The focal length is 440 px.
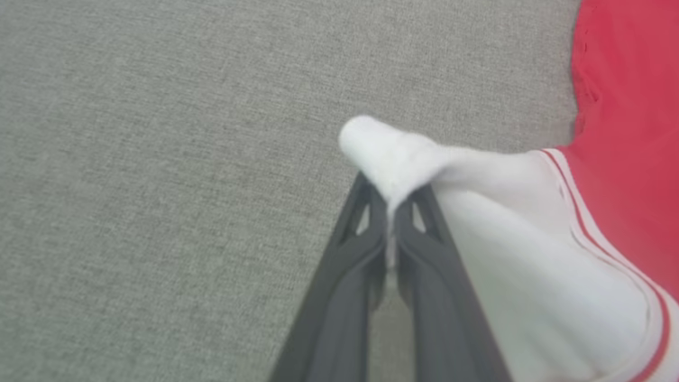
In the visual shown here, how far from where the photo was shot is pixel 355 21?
0.823ft

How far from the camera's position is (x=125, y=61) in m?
0.226

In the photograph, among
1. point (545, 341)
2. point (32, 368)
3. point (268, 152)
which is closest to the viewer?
point (545, 341)

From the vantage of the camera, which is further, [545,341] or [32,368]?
[32,368]

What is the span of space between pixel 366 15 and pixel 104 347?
0.666ft

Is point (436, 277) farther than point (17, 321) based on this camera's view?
No

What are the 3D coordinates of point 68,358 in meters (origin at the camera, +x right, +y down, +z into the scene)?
(-0.092, 0.056, 0.168)

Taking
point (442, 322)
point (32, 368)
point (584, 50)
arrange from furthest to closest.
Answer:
point (584, 50)
point (32, 368)
point (442, 322)

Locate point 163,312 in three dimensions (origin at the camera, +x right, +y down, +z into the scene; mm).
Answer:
(-63, 43, 174)

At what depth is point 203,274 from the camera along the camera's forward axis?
0.591 feet

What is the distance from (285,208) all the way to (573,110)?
16.3 centimetres

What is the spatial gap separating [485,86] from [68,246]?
20.2 cm

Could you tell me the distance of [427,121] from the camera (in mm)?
215

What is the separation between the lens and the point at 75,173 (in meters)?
0.196

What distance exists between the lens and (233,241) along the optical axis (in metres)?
0.186

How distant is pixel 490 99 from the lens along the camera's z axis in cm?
22.5

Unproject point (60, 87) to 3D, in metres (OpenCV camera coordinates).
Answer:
(-0.128, -0.048, 0.217)

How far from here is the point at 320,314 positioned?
0.069m

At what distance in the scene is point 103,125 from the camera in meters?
0.207

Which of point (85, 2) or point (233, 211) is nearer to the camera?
point (233, 211)

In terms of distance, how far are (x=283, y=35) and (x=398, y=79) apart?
6.7 centimetres

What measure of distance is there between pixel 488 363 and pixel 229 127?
172 mm

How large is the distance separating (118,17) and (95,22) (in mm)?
11
